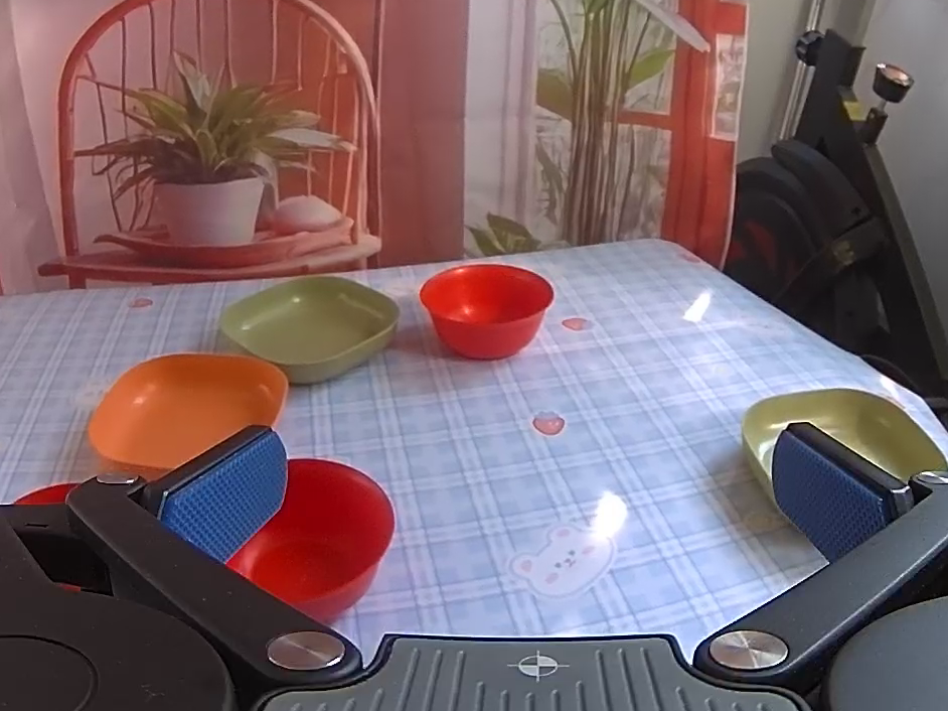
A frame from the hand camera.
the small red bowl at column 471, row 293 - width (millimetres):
106
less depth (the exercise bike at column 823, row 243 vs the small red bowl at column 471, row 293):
small red bowl
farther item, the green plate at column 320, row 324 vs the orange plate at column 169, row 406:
green plate
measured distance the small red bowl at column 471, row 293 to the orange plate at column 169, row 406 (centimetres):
29
